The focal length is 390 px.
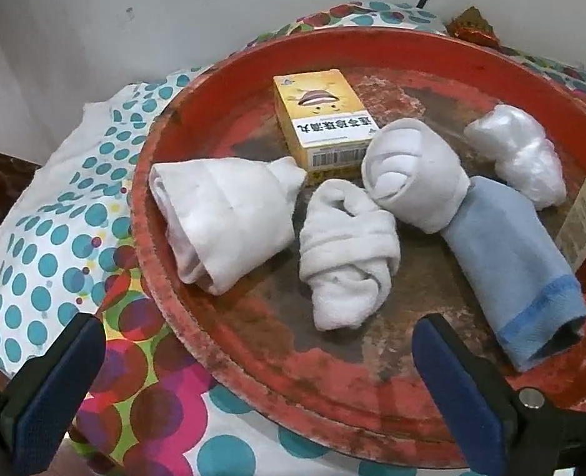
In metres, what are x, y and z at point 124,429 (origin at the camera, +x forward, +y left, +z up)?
(0.146, 0.073, -0.088)

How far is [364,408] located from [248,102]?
231mm

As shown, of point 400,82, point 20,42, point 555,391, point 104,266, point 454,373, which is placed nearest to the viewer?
point 454,373

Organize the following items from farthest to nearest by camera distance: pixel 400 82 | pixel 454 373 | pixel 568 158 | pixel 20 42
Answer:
pixel 20 42 > pixel 400 82 > pixel 568 158 > pixel 454 373

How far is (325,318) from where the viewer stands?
0.163 metres

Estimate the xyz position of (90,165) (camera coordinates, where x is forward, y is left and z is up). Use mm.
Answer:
(481, 283, 100)

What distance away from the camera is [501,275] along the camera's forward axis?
156mm

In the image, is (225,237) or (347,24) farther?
(347,24)

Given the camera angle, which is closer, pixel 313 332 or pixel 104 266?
pixel 313 332

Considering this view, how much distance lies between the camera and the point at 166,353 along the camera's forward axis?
6.69 inches

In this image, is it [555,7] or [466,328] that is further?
[555,7]

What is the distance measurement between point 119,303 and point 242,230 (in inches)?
3.19

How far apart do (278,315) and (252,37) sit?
447 millimetres

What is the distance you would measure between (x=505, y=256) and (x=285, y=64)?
0.228m

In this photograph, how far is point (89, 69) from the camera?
25.09 inches

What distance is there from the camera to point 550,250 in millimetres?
145

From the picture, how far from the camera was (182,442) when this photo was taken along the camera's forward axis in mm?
144

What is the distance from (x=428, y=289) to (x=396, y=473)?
0.302ft

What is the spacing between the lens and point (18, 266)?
0.330m

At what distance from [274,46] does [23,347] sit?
36.3 centimetres

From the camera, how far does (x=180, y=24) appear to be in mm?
504

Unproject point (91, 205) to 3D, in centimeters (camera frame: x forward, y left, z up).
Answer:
(35.4, 20.5, 3.1)

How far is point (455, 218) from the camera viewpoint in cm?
18.7
